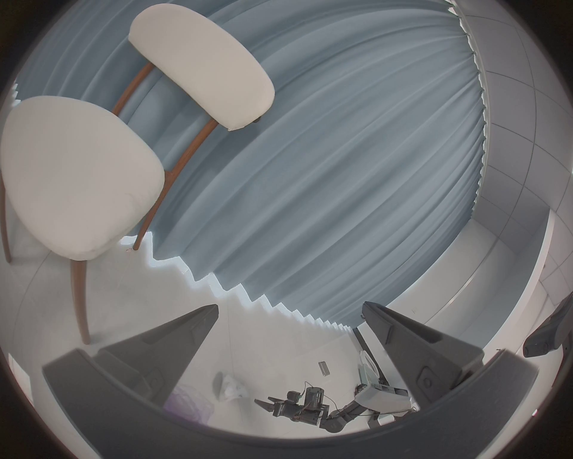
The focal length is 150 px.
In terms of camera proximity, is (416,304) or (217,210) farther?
(416,304)

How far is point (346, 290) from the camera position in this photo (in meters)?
1.212

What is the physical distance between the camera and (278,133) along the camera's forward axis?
44.6cm

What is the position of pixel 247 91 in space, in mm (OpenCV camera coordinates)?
(-91, -321, 280)

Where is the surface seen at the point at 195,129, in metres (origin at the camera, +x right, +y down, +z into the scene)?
(-0.270, -0.298, 0.368)

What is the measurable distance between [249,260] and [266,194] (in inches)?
13.17

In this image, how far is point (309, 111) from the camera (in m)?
0.434

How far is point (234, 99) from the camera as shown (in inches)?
11.26

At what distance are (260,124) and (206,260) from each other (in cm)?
58.1

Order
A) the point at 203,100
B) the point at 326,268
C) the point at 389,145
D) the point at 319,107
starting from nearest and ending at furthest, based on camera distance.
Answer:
1. the point at 203,100
2. the point at 319,107
3. the point at 389,145
4. the point at 326,268

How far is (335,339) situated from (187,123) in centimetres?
207.8

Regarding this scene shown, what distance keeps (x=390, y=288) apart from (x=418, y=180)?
136.6 cm

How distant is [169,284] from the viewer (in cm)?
55.2

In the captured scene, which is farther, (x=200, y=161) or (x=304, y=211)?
(x=304, y=211)

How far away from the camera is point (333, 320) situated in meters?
1.599

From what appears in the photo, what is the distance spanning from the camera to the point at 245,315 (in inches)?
31.33

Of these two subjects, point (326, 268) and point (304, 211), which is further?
point (326, 268)

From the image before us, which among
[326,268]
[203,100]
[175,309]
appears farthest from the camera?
[326,268]

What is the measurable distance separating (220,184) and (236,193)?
114mm

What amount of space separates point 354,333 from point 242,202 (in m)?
2.676

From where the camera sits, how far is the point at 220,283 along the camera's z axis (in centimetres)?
77.0

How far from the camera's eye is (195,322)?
6.8 centimetres

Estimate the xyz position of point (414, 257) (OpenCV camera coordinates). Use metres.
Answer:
(1.347, 0.291, 1.329)
